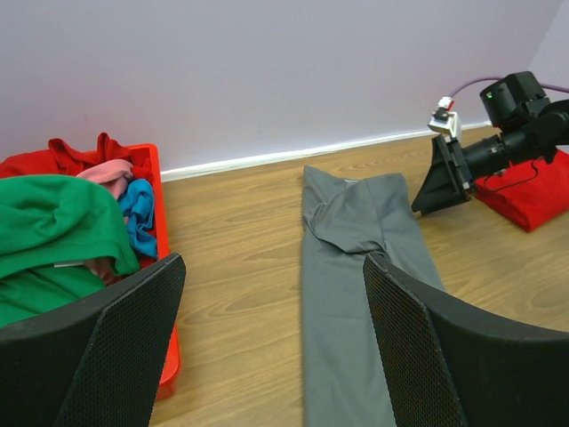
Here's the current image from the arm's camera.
Operator: Less than 0.1m from the camera: is that where point (510, 388) is?
Robot: Yes.
Operator: please estimate depth for point (426, 298)
Use a full sentence.
Robot: Looking through the camera, point (426, 298) is about 0.093m away.
Operator: Would you say point (246, 189) or point (466, 293) is farther from the camera? Use a full sentence.
Robot: Depth comparison of point (246, 189) and point (466, 293): the farther is point (246, 189).
Operator: Can you tell how far point (275, 213) is from the camera? Use a full sentence.
Robot: The camera depth at point (275, 213) is 0.616m.
Operator: Could you figure out which of point (416, 400) and point (233, 376) is farther away? Use a full sentence.
Robot: Of the two, point (416, 400) and point (233, 376), the farther is point (233, 376).
Operator: Now find how far point (233, 376) is from point (510, 388). Use a full sentence.
Robot: The real-world distance between point (510, 388) and point (233, 376) is approximately 0.404m.
